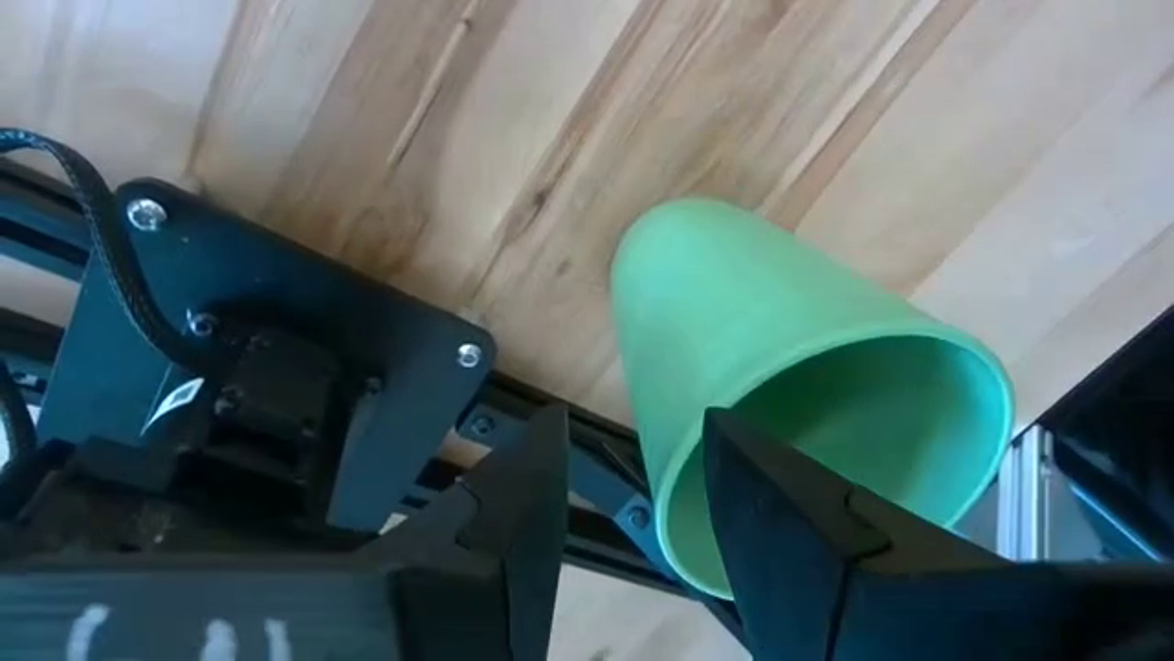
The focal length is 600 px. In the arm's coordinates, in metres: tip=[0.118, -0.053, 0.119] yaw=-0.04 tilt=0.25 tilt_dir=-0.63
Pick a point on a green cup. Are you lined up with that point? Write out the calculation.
Green cup: pixel (806, 414)
Going straight down, the gripper lands at: (546, 226)
Error right in the image ≈ 0.060 m
Error up in the image ≈ -0.031 m
Image right, in the arm's axes = (cos(yaw), sin(yaw)) = (cos(-0.04), sin(-0.04)) = (0.999, -0.040)
Image up, in the arm's axes = (-sin(yaw), cos(yaw)) = (0.040, 0.999)
Move = error right × image right + error up × image up = 0.060 × (0.999, -0.040) + (-0.031) × (0.040, 0.999) = (0.059, -0.033) m
New position = tip + move = (0.118, -0.053) + (0.059, -0.033) = (0.177, -0.086) m
Length of the move = √(0.059² + (-0.033)²) = 0.068 m
Lined up (within 0.02 m)? 0.068 ≥ 0.02, so no
